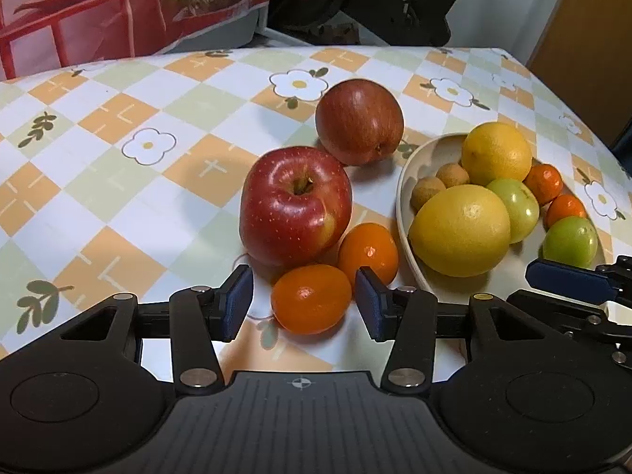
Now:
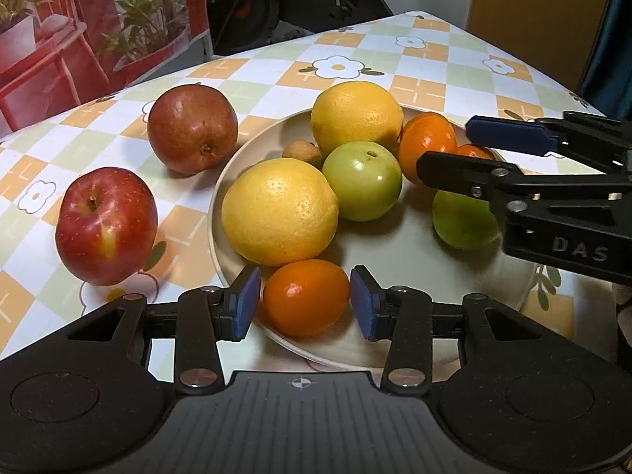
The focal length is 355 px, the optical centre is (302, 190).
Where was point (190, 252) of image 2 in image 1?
hidden
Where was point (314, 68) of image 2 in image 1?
[433, 86]
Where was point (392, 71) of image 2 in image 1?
[495, 109]
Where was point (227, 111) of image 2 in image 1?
[400, 116]
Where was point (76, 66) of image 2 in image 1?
[139, 7]
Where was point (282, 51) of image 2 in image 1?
[399, 59]
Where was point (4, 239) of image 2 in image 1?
[105, 188]
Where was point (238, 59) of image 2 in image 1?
[357, 54]
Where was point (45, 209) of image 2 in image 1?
[165, 164]
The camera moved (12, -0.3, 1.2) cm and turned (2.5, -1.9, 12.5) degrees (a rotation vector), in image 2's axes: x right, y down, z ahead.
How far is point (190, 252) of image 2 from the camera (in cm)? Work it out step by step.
In image 1: hidden, so can't triangulate
Depth ~ 20.9 cm
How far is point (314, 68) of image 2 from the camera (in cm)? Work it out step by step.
In image 1: (433, 86)
Lens distortion: too large to triangulate
Depth ~ 36.0 cm
